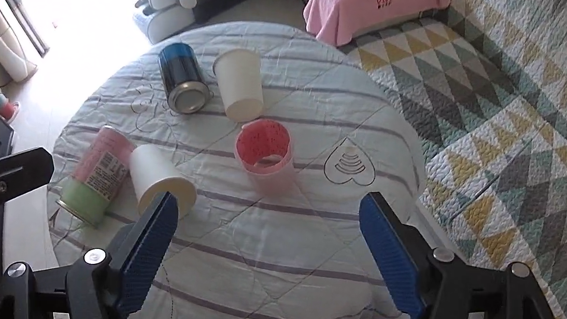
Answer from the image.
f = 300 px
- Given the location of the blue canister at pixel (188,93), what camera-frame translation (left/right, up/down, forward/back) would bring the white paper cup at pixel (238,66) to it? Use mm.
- 75mm left / 35mm down / 8mm forward.
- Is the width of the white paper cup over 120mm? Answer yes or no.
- No.
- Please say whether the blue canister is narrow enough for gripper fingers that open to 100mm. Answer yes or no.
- Yes.
